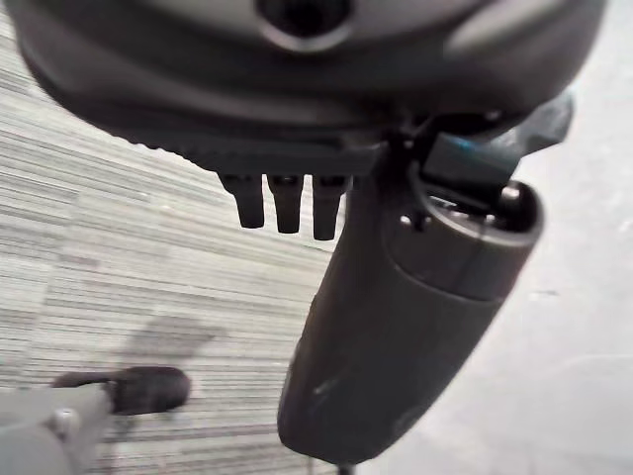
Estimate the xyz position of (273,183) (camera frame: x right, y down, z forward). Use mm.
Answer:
(-19, -27, 128)

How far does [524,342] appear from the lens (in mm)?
410

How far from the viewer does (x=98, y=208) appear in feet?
1.83

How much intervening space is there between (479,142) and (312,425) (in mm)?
83

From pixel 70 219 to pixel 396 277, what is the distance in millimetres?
660

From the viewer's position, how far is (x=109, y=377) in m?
0.49

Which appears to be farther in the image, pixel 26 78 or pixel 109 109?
pixel 26 78

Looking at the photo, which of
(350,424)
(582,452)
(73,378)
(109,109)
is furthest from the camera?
(73,378)

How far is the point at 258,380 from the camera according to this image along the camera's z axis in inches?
24.18

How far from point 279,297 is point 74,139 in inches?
19.98

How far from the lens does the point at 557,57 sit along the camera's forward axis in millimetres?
42

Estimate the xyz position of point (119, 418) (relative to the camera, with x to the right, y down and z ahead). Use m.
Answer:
(-0.325, 0.279, 0.488)

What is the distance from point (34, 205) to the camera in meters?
0.51

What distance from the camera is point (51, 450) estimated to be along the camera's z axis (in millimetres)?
252

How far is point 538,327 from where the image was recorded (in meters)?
0.40

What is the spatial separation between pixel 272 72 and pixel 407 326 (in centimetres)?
5.0

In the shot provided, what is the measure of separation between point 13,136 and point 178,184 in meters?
0.27

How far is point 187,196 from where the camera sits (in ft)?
2.12

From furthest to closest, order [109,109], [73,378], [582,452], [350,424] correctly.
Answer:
[73,378] → [582,452] → [350,424] → [109,109]

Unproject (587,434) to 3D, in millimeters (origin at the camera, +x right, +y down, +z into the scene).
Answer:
(304, 213, 335)

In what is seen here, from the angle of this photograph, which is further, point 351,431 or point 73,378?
point 73,378

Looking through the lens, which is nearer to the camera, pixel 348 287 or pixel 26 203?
pixel 348 287

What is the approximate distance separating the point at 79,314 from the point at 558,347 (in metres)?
0.71
